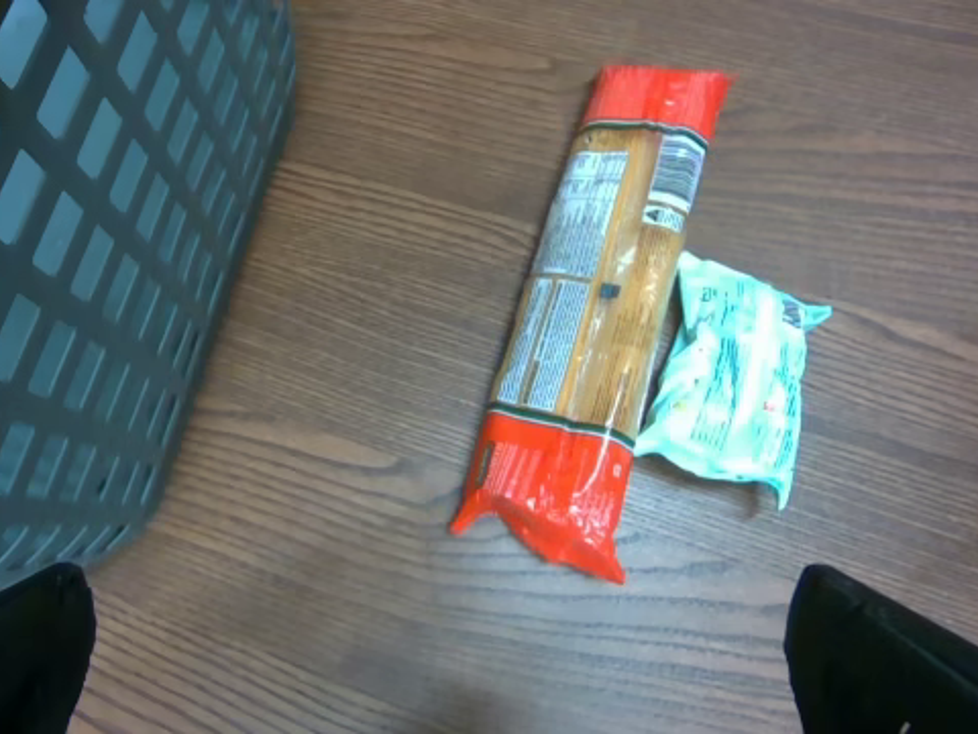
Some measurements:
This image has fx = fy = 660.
* **sideways offset of the long orange-red package at x=555, y=447 from fingertips:** right 2.5 inches
* **the teal packet at x=722, y=427 offset from gripper (L/R):** right 5.8 inches
